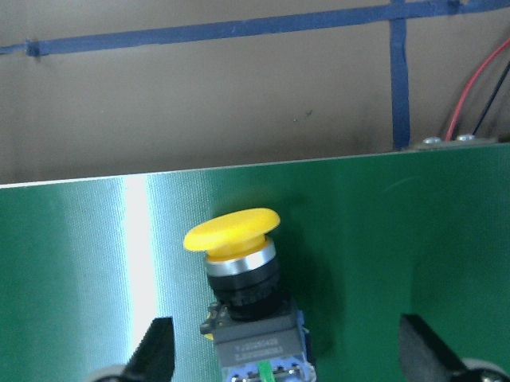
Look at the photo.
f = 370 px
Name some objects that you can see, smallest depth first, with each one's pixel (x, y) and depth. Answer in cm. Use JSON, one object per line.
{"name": "yellow push button switch", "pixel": [239, 234], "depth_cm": 14.8}
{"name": "green conveyor belt", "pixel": [362, 243], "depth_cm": 16.5}

